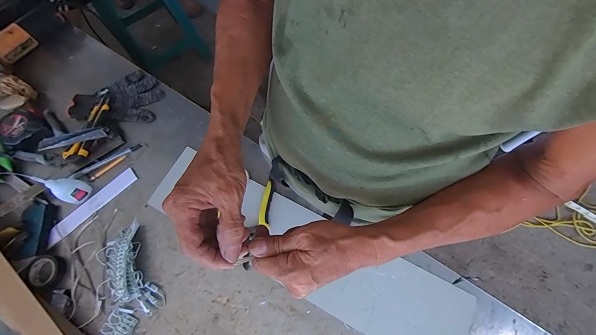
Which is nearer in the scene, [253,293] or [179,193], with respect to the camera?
[179,193]

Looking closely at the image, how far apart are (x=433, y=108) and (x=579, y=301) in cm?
143.5

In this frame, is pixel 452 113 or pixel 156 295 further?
pixel 156 295

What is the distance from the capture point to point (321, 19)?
22.7cm

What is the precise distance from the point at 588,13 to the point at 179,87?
157.5 centimetres

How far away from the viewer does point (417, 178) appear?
309 mm

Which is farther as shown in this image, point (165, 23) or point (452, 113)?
point (165, 23)

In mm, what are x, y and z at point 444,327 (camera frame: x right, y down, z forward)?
(239, 262, 457)

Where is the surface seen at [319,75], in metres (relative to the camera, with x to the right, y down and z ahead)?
(0.022, -0.094, 0.284)

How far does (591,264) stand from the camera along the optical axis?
1139 millimetres

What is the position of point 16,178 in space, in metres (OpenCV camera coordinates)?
(-0.583, 0.024, 0.578)

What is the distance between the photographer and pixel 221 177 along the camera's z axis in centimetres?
26.6

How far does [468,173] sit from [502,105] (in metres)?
0.130

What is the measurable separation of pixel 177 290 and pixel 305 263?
0.348 metres

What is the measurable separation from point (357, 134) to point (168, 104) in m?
0.503

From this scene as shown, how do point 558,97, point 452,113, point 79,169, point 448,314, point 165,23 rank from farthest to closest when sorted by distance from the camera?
point 165,23 → point 79,169 → point 448,314 → point 452,113 → point 558,97

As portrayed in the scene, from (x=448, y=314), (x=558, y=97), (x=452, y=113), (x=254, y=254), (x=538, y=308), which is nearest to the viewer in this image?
(x=558, y=97)

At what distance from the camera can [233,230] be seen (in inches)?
10.17

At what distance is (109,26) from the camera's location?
4.299 feet

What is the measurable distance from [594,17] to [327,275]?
0.254 meters

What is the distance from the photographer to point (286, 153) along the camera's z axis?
36.3 centimetres

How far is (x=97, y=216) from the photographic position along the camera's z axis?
54.9 centimetres

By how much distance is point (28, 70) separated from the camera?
669mm
